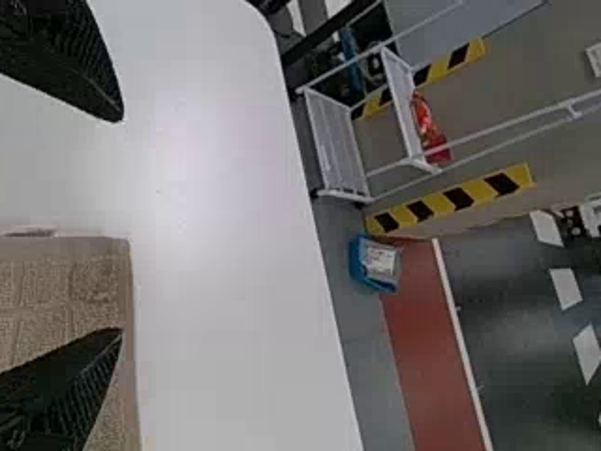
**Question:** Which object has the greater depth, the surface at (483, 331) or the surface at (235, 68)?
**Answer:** The surface at (483, 331)

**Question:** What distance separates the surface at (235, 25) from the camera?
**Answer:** 0.44 metres

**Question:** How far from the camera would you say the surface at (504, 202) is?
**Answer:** 1.97 metres

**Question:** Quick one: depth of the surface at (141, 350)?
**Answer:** 0.26 metres

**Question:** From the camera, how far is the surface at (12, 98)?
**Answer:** 0.24 metres

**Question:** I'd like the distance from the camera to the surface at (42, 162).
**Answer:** 0.25 metres

